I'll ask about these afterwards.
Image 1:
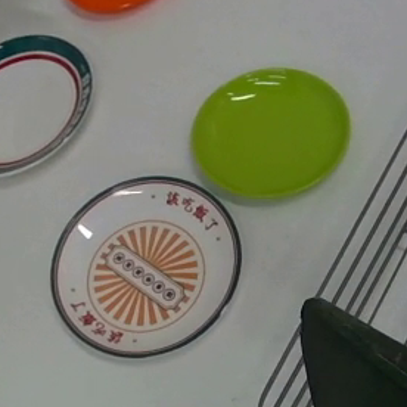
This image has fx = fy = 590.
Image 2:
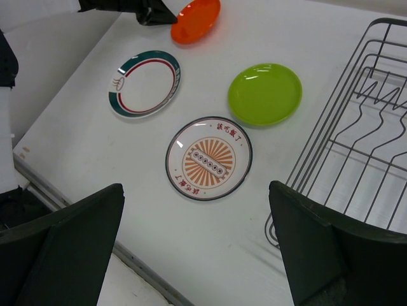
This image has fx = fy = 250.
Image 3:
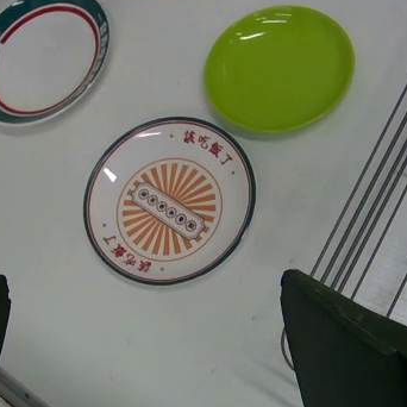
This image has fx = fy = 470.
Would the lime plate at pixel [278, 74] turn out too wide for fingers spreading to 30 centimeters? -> No.
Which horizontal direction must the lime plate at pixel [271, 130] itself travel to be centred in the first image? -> Left.
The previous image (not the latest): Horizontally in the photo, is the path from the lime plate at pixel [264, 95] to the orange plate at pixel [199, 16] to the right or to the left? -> Left.
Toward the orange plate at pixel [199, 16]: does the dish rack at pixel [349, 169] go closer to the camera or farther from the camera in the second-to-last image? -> Farther.
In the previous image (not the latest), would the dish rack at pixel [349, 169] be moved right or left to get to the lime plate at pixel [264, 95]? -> Left.
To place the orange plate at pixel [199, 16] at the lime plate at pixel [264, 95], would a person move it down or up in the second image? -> Down.
